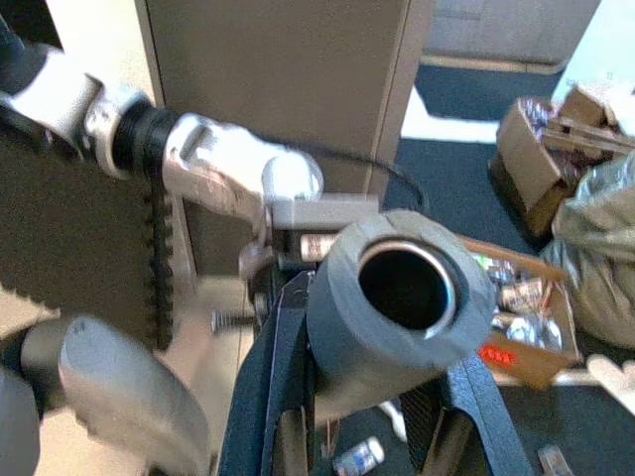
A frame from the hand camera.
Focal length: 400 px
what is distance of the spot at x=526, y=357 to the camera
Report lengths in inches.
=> 40.4 in
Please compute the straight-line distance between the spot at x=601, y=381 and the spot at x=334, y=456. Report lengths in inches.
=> 31.0 in
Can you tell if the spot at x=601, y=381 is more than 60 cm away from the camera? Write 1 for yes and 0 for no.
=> 1
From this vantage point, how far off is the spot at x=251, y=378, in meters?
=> 0.072 m
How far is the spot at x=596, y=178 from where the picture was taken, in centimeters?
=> 121.2 cm
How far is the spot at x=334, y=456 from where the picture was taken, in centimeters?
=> 95.3 cm
